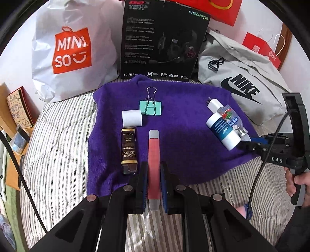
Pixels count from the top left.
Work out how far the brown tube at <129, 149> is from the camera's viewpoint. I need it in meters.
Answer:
0.171m, roughly.
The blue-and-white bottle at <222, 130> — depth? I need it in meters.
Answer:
The blue-and-white bottle at <222, 130> sits about 0.195m away.
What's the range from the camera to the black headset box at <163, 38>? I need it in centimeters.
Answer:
Approximately 21.7cm.
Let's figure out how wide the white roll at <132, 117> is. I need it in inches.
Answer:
Approximately 1.2in.
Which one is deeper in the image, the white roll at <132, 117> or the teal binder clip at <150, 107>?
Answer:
The teal binder clip is more distant.
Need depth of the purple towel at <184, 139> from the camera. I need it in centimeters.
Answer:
Around 20.6cm.
